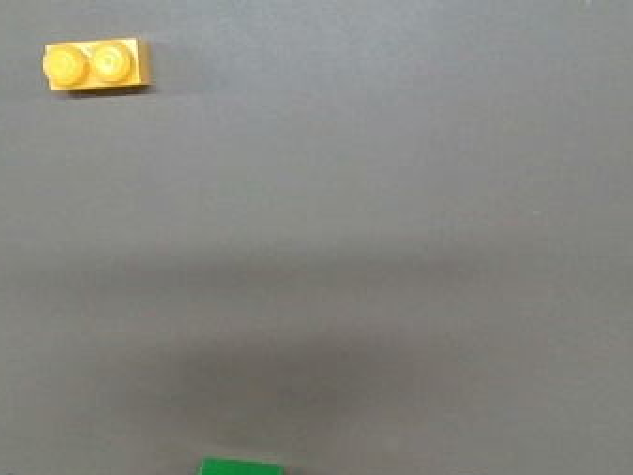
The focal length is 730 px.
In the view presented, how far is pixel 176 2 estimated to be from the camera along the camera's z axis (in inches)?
20.42

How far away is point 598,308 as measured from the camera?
1.881 ft

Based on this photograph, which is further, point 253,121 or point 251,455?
point 251,455

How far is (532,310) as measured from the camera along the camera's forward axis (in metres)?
0.571

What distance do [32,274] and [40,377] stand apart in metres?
0.084

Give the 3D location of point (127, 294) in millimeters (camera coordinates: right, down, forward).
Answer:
(-146, 44, 556)

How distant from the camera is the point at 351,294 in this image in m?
0.564

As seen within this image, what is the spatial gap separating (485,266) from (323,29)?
21.6 centimetres

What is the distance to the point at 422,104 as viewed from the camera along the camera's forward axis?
539 millimetres

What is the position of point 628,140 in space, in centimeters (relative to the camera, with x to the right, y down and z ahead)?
(23.1, -7.2, 55.0)

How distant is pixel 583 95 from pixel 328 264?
226mm

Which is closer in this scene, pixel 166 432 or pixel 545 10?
pixel 545 10

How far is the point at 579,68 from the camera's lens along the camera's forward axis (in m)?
0.539

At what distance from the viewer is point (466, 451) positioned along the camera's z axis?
591 millimetres

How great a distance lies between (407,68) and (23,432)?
41.1 cm

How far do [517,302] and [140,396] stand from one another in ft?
0.992

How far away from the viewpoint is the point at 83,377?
56.7cm

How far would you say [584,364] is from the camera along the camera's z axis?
1.908 feet

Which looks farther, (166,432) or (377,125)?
(166,432)

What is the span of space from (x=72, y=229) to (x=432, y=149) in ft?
0.908

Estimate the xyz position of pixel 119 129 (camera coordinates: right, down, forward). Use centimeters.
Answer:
(-14.6, -8.0, 53.3)
